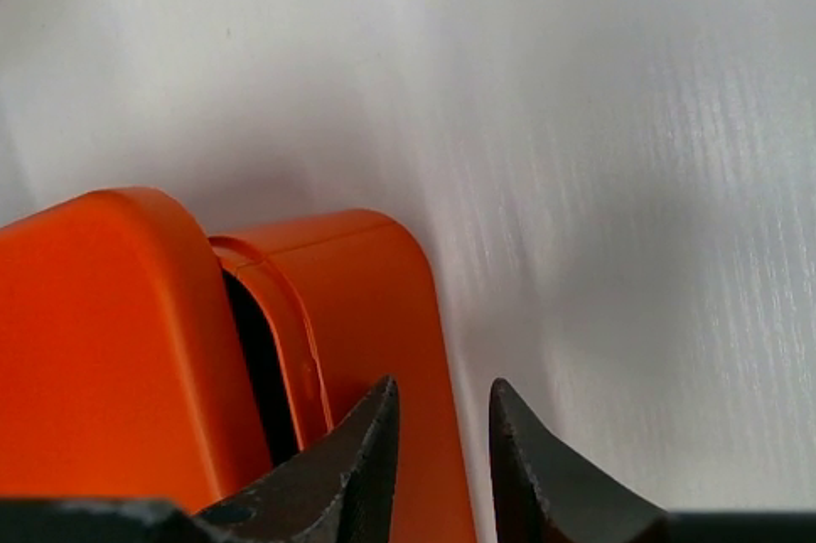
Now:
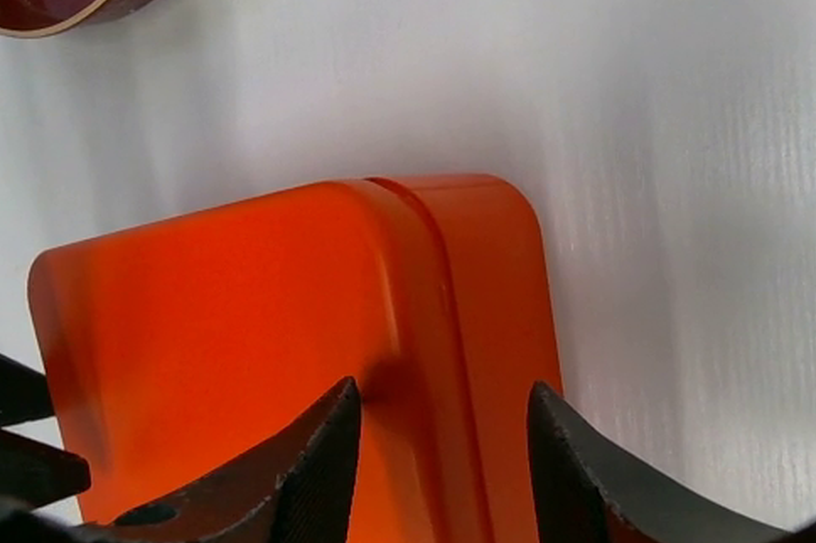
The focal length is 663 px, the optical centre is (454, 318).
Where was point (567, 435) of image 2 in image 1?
on the gripper
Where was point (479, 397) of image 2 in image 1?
hidden
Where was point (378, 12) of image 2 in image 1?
[205, 24]
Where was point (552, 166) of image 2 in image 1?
[405, 183]
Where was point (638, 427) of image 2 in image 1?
hidden
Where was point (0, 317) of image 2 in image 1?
out of view
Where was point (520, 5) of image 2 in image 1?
[352, 8]
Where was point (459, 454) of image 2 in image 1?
hidden
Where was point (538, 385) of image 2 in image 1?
on the gripper
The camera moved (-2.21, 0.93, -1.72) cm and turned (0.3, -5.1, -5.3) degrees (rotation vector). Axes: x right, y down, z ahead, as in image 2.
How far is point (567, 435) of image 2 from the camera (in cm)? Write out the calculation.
Match in image 1: it moves with the camera, so can't triangulate
Depth ~ 10.7 cm
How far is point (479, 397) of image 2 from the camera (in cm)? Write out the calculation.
Match in image 1: hidden, so can't triangulate
Depth ~ 15.2 cm
